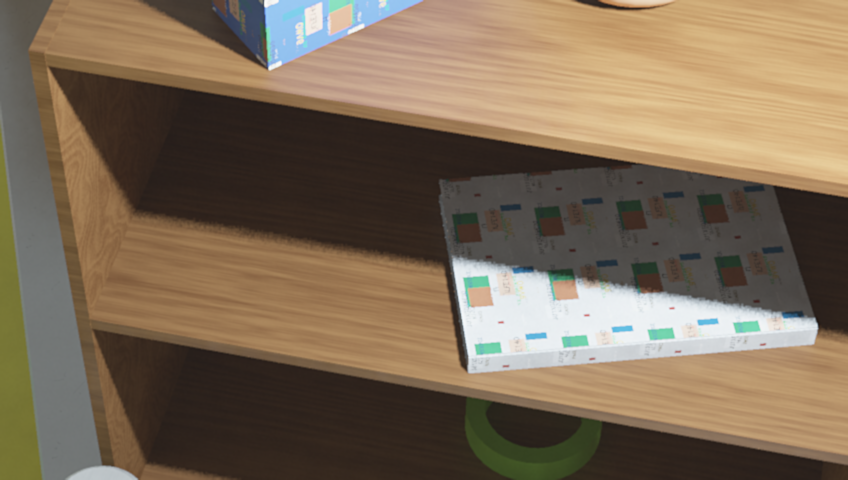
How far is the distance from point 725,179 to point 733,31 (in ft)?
0.782

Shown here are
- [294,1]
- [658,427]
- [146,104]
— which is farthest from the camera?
[146,104]

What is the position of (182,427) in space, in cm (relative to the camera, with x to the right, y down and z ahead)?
(-18.4, 14.3, 154.7)

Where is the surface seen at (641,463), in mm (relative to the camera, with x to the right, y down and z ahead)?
(164, 168, 1531)

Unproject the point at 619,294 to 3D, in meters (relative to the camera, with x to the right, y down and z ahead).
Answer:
(0.126, 0.035, 1.313)

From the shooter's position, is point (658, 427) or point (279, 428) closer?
point (658, 427)

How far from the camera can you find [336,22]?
1.138 metres

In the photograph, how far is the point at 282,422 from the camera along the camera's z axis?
155.2 cm

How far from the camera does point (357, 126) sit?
143.3 cm

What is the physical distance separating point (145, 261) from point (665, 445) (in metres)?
0.440

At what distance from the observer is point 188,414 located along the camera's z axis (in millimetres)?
1555

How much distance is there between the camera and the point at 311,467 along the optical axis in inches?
60.01

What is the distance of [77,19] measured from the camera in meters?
1.157

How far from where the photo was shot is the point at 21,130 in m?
1.767

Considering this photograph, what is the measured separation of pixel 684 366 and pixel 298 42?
0.345m

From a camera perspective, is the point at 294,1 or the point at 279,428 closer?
the point at 294,1

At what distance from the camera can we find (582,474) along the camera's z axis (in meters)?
1.524

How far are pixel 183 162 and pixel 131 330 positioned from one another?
0.486ft

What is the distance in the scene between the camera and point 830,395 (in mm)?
1282

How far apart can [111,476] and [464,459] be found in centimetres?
28.6

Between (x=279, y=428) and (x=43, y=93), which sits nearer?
(x=43, y=93)

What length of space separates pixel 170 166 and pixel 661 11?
399 millimetres

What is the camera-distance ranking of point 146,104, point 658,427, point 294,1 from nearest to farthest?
point 294,1 → point 658,427 → point 146,104
